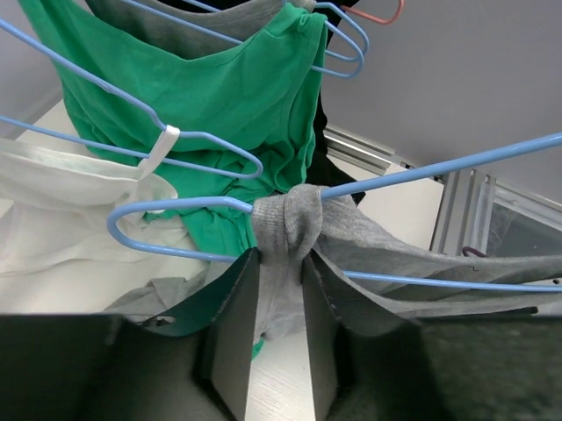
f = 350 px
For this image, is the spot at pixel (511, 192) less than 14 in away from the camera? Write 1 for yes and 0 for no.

0

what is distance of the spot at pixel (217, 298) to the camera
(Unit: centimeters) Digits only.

9.0

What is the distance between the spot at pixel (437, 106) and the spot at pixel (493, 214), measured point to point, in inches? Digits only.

8.8

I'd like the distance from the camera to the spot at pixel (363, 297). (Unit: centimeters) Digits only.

9.1

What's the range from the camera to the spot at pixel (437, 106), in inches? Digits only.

22.6

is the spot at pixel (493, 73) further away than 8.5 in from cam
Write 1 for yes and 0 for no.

1

